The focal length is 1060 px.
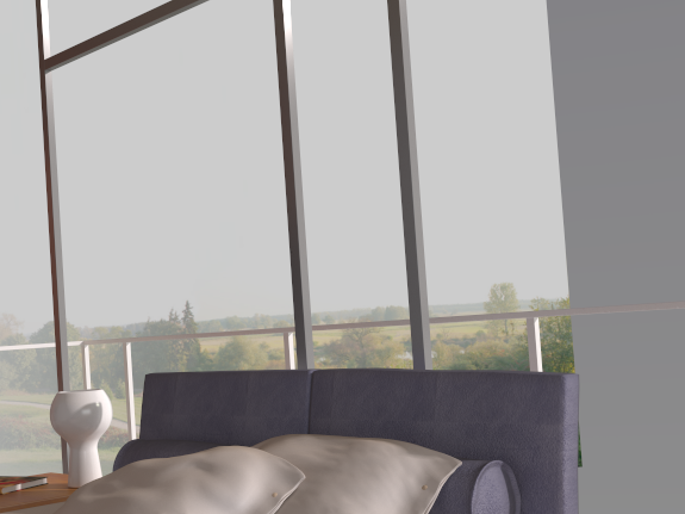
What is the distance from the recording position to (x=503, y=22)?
23.5 m

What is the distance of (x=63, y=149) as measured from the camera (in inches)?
879

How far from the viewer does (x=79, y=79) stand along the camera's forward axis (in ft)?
73.7

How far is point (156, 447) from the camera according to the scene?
126 inches

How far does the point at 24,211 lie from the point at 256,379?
66.0ft

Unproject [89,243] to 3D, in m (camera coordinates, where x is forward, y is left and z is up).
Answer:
(22.26, 5.38, 0.28)

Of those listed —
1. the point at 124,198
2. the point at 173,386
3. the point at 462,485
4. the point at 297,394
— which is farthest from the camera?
the point at 124,198

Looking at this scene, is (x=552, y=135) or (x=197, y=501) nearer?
(x=197, y=501)

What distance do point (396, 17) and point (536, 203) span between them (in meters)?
20.3

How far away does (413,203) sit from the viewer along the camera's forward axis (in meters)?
3.35

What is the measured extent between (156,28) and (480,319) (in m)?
19.9

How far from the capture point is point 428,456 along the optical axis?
97.2 inches

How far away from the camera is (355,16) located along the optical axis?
23.2m

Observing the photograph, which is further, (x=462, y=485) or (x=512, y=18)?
(x=512, y=18)

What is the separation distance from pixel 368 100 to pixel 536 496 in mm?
21012

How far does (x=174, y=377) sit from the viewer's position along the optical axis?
11.4 ft

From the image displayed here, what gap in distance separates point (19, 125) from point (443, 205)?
927 centimetres

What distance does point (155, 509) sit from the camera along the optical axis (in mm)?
2452

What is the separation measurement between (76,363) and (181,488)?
2032 centimetres

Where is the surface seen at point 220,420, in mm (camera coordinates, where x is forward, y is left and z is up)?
(3269, 379, -510)

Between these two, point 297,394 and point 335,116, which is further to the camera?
point 335,116

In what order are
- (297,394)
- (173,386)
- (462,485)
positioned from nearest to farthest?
(462,485)
(297,394)
(173,386)

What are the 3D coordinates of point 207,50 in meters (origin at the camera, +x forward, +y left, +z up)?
(22.79, 2.91, 4.45)
